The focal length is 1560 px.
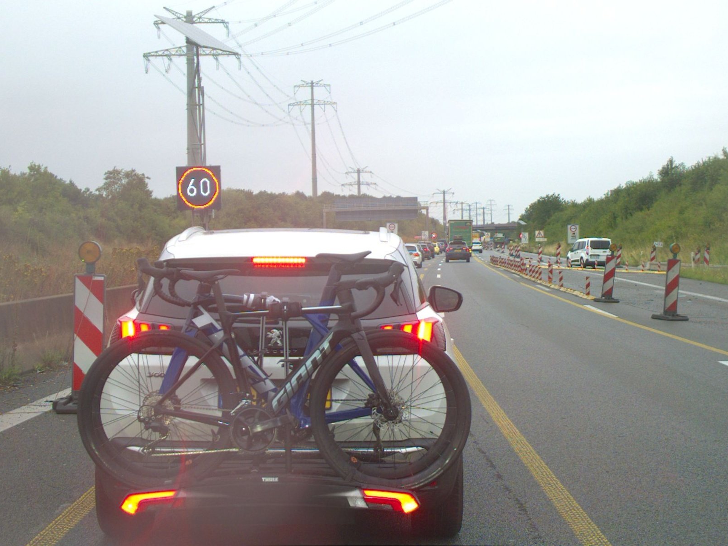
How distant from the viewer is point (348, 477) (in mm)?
6481

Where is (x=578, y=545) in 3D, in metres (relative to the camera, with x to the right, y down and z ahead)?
(1.08, 1.37, 7.88)

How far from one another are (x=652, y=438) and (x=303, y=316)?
20.2ft

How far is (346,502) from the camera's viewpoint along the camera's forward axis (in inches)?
252

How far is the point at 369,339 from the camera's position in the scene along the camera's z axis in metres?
6.83

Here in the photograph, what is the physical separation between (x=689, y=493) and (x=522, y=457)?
1615 millimetres

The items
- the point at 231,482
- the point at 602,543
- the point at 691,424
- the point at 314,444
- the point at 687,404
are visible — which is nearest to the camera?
the point at 231,482

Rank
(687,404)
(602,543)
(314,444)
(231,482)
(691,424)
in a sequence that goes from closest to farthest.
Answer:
(231,482), (314,444), (602,543), (691,424), (687,404)

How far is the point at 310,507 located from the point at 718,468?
4904 millimetres

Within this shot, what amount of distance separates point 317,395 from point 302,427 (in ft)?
1.03

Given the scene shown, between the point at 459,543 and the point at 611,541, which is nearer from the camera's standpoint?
the point at 459,543

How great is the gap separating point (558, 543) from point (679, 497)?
5.42 feet

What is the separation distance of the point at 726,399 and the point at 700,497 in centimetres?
594

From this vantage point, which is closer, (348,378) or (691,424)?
(348,378)

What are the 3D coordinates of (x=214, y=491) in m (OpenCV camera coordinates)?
(-0.61, 0.89, 6.42)

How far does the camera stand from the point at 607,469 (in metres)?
10.5

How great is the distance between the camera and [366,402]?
706cm

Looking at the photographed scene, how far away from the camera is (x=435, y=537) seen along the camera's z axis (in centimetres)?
643

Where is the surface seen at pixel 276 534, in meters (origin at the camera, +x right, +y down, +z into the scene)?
(-0.36, 1.06, 6.38)

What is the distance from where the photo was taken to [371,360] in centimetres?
644

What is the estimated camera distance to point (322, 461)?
6.46m

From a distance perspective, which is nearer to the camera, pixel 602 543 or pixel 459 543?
pixel 459 543

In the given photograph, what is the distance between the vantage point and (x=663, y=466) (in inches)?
418
